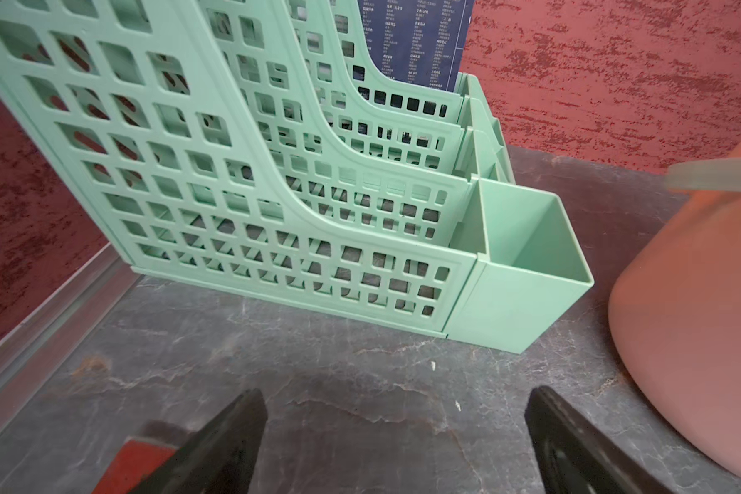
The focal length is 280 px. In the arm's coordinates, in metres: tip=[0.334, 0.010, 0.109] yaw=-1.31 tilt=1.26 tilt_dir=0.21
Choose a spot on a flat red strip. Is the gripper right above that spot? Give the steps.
Flat red strip: pixel (134, 463)
Going straight down, the gripper lands at: (371, 460)
Error right in the picture ≈ -0.119 m
Error up in the picture ≈ -0.007 m
Picture right, in the arm's axes = (cos(yaw), sin(yaw)) = (cos(-1.31), sin(-1.31)) = (0.258, -0.966)
Picture up, in the arm's axes = (-sin(yaw), cos(yaw)) = (0.966, 0.258)
Move = error right × picture right + error up × picture up = -0.119 × (0.258, -0.966) + (-0.007) × (0.966, 0.258) = (-0.037, 0.113) m
Target = tip + move = (0.334, 0.010) + (-0.037, 0.113) = (0.297, 0.123) m
Length of the move = √((-0.037)² + 0.113²) = 0.119 m
Lined up (within 0.02 m)? 0.119 ≥ 0.02, so no
